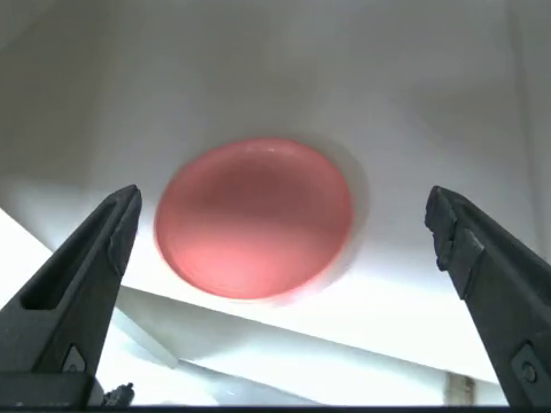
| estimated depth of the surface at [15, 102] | 481 mm |
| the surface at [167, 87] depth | 422 mm |
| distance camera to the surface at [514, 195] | 286 mm |
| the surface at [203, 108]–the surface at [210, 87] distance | 31 mm |
